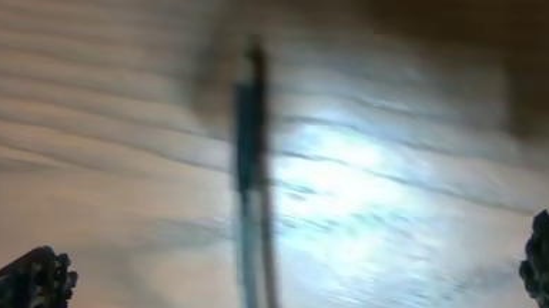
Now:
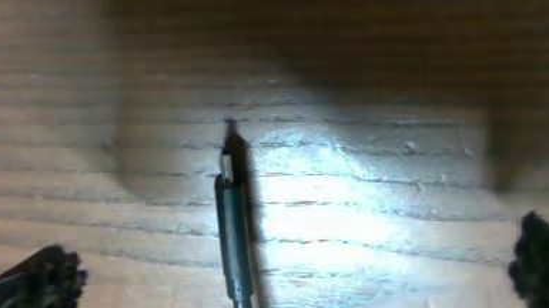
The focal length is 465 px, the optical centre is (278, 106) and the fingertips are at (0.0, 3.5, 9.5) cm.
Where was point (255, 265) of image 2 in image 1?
[262, 174]
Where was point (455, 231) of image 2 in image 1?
[451, 166]
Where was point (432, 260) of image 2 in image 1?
[422, 190]
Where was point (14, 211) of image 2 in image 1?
[72, 100]
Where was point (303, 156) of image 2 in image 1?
[318, 76]
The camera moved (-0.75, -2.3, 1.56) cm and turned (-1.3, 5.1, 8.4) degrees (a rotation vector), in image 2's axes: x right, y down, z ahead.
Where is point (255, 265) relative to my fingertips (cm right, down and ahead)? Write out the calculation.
Match in image 1: (262, 174)
Lens distortion: small
With the camera's turn undone = (262, 174) rotated by (1.3, -5.1, -8.4) degrees = (230, 168)
Shift in y = 168 - 265 = -97 px
Pixels from centre = 168 - 106 = 62 px
Depth = (focal length · move down - pixels from centre · move ahead) / shift = (465 · (-2.3) - 62 · 1.56) / (-97) = (-1069.5 - 96.72) / (-97) = -1166.22 / (-97) = 12.0 cm
Right of the camera = (x - centre x) · depth / focal length = (255 - 278) · 12.0 / 465 = -0.6 cm
Down from the camera = (y - centre y) · depth / focal length = (265 - 106) · 12.0 / 465 = 4.1 cm
Offset = (right, down, depth) - fingertips = (-0.6, 4.1, 12.0) - (0.0, 3.5, 9.5) = (-0.6, 0.6, 2.5) cm
If I closed now, would that point be between the fingertips? no
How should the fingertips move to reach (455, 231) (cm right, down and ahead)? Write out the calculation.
Match in image 1: (451, 166)
Lens distortion: small
With the camera's turn undone = (451, 166) rotated by (1.3, -5.1, -8.4) degrees = (411, 132)
Shift in y = 132 - 231 = -99 px
Pixels from centre = 132 - 106 = 26 px
Depth = (focal length · move down - pixels from centre · move ahead) / shift = (465 · (-2.3) - 26 · 1.56) / (-99) = (-1069.5 - 40.56) / (-99) = -1110.06 / (-99) = 11.2 cm
Right of the camera = (x - centre x) · depth / focal length = (455 - 278) · 11.2 / 465 = 4.3 cm
Down from the camera = (y - centre y) · depth / focal length = (231 - 106) · 11.2 / 465 = 3.0 cm
Offset = (right, down, depth) - fingertips = (4.3, 3.0, 11.2) - (0.0, 3.5, 9.5) = (4.3, -0.5, 1.7) cm
If I closed now, would that point be between the fingertips? no
